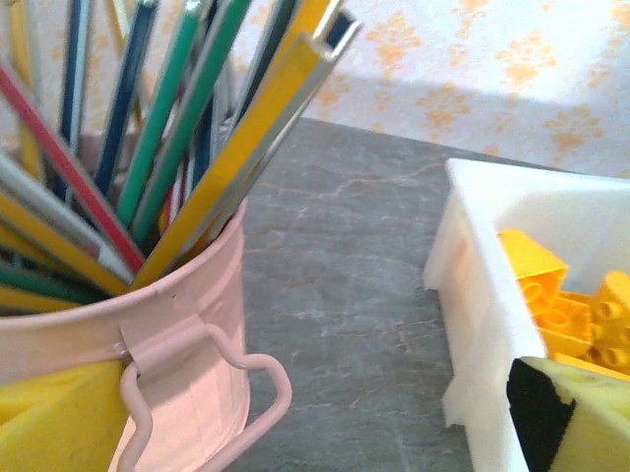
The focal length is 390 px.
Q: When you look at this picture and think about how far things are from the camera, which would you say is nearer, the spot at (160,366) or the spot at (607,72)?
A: the spot at (160,366)
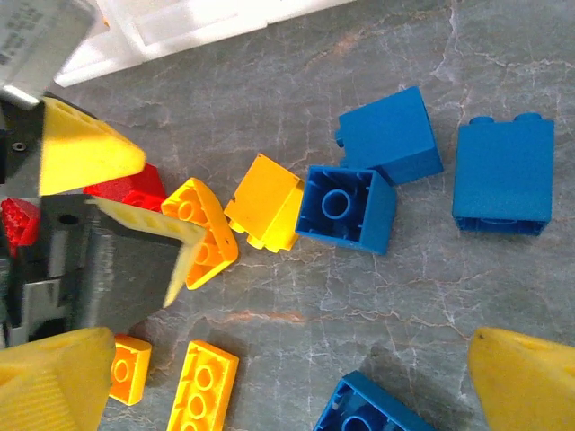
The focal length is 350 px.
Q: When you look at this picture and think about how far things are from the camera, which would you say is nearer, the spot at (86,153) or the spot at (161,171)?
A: the spot at (86,153)
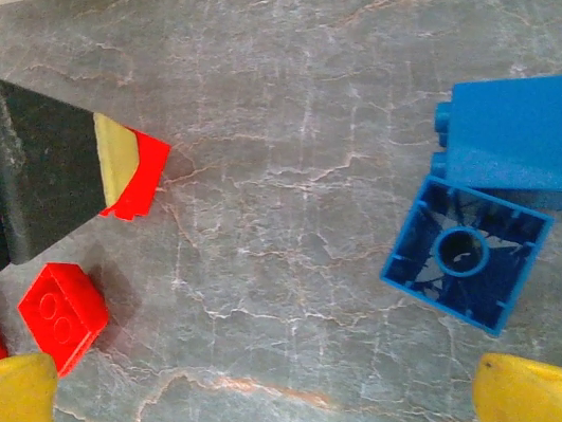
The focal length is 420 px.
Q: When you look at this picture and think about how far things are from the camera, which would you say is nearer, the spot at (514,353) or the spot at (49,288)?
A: the spot at (514,353)
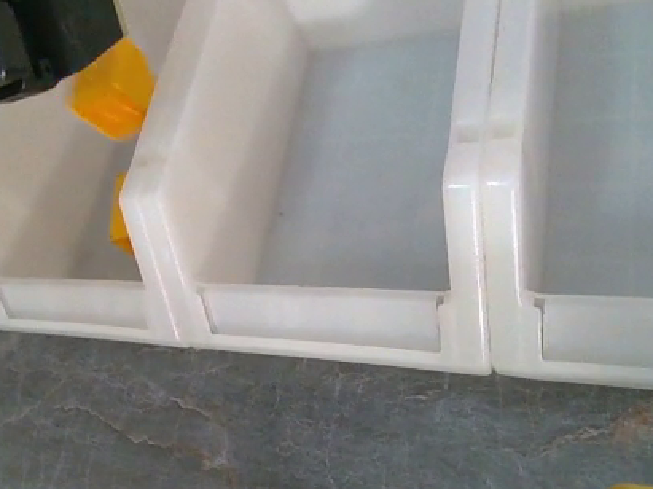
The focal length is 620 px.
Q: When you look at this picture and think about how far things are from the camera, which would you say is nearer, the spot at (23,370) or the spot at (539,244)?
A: the spot at (539,244)
